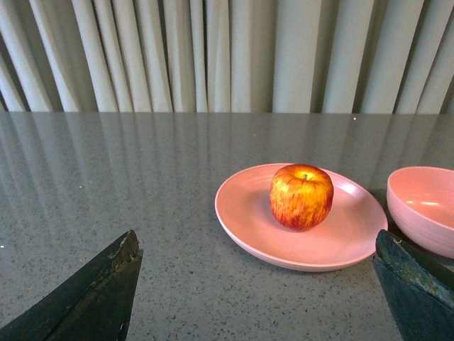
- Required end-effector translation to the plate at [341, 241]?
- 117 mm to the right, 148 mm down and 153 mm forward to get there.
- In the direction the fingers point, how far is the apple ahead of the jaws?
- Around 164 mm forward.
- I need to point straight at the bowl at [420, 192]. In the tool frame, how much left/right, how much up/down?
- The alignment correction needed for the bowl at [420, 192] in the gripper's own frame is 240 mm to the right and 130 mm down.
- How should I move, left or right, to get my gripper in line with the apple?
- Going by the photo, right.
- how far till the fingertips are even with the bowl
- Looks like 223 mm.
